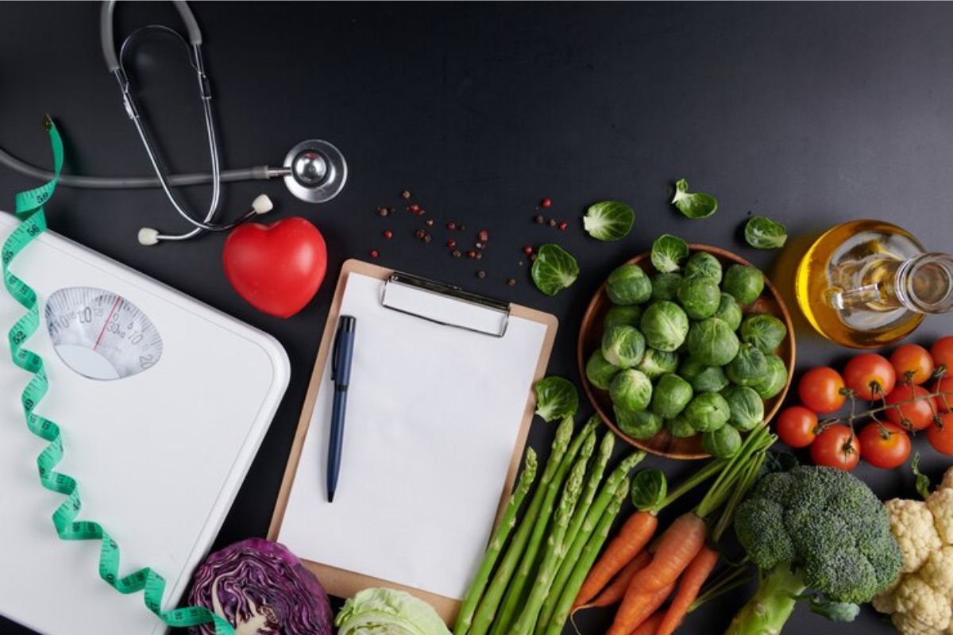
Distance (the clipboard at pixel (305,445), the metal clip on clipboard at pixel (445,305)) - 0.15 m
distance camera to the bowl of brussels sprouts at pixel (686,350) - 0.74 m
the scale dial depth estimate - 0.74 m
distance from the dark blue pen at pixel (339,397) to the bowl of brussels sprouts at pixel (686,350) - 0.26 m
